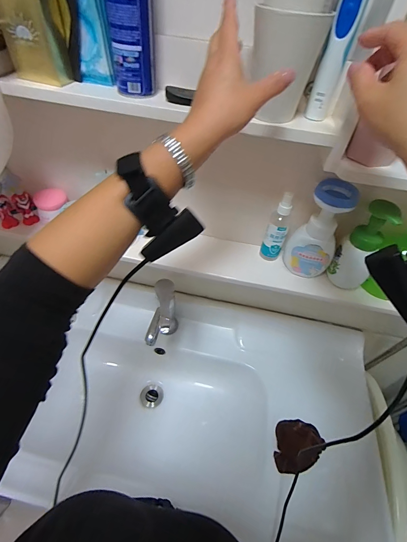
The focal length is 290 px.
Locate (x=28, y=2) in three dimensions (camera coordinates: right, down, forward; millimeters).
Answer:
(-199, -306, 328)

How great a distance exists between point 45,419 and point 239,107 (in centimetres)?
72.8

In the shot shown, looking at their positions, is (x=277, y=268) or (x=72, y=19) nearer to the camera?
(x=72, y=19)

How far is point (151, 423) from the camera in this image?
30.17 inches

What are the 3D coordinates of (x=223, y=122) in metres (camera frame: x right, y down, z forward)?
(0.018, -0.134, 0.258)

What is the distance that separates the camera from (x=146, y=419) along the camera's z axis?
77.3 cm

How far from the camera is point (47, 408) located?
0.650 m

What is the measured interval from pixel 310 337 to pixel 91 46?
28.92 inches

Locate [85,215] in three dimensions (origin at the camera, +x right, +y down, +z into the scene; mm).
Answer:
(-102, -48, 248)

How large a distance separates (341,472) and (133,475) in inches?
18.25

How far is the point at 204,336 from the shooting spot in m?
0.788

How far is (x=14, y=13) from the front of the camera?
1.097 feet

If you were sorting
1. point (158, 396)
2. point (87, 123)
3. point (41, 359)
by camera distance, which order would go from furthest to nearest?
point (158, 396)
point (87, 123)
point (41, 359)

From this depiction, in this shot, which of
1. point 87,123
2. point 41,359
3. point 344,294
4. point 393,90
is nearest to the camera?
point 393,90

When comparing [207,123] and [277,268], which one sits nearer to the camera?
[207,123]

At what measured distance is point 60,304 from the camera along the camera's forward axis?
27.0 cm

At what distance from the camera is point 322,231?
47.3 centimetres

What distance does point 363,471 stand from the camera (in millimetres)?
557

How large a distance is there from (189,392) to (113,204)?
664 millimetres

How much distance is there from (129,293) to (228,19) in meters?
0.596

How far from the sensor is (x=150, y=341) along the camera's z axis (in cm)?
64.8

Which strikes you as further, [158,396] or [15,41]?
[158,396]

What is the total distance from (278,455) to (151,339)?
357 mm
